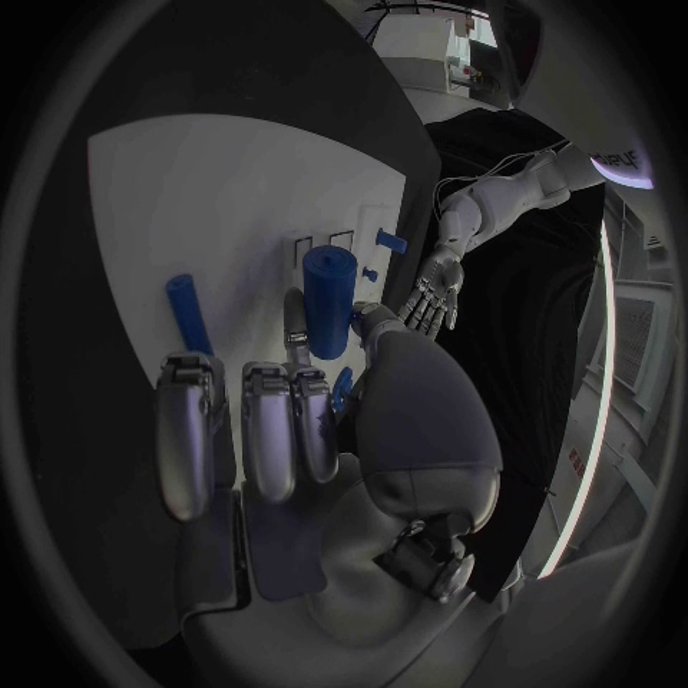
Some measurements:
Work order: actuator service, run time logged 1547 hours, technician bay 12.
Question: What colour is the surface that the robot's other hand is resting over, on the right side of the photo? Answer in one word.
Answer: Black

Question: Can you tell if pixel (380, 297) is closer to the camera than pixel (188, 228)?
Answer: no

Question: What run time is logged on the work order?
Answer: The logged run time is 1547 hours.

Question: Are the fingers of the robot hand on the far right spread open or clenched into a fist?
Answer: They are spread open.

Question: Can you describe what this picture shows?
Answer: A dim fisheye view from a robot's wrist shows its metallic fingers and thumb near blue objects on a white board, with another robot arm and hand over black cloth to the right.

